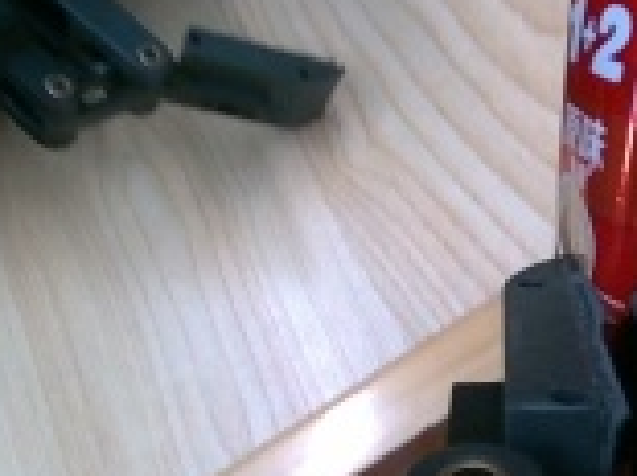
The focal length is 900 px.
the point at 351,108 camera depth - 25.2 centimetres
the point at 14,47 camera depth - 21.4 centimetres
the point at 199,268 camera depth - 25.2 centimetres
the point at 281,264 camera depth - 24.0 centimetres
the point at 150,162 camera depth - 27.6 centimetres
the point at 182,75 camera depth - 22.7 centimetres
